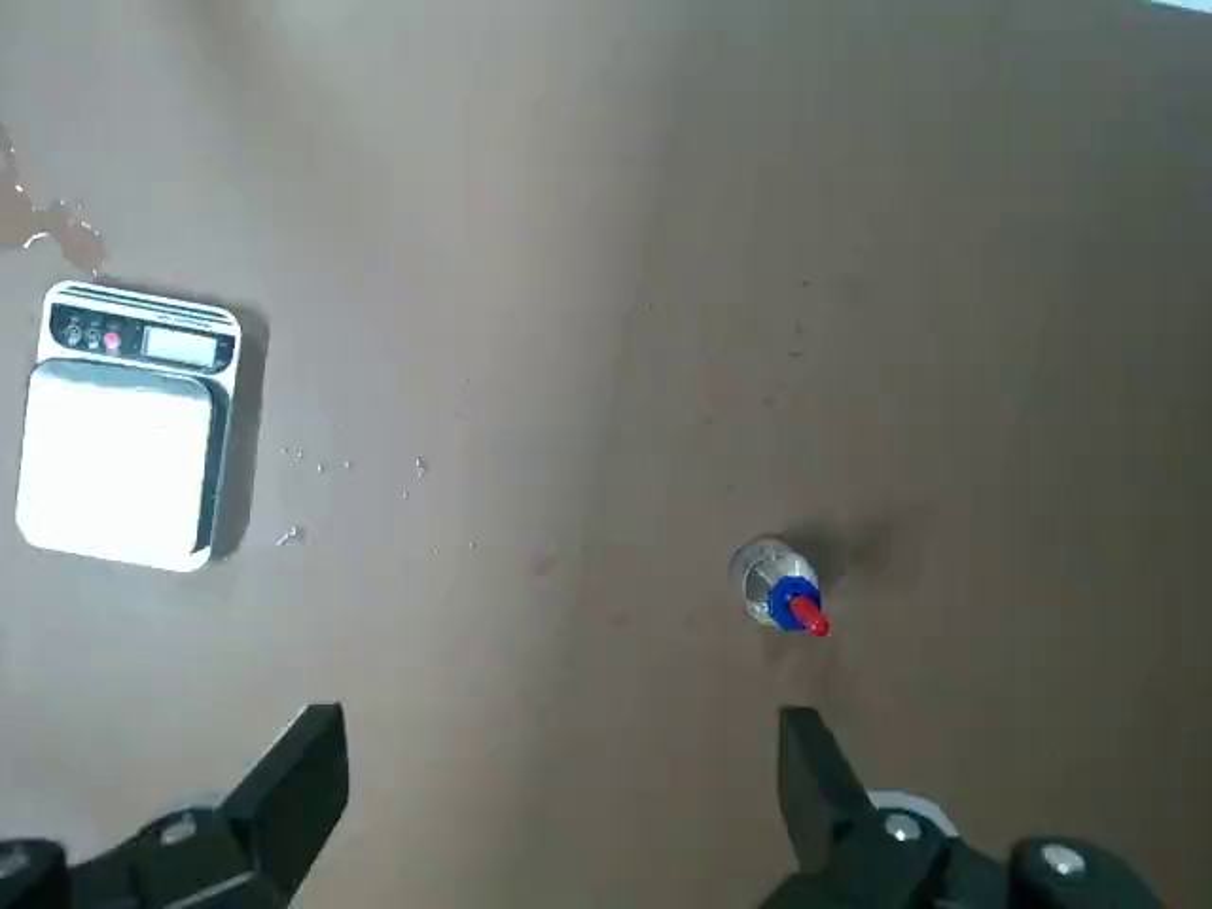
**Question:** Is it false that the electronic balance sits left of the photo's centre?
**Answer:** no

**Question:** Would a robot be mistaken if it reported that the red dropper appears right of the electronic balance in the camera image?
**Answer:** no

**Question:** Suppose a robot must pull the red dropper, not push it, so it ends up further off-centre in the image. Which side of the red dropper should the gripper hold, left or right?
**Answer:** right

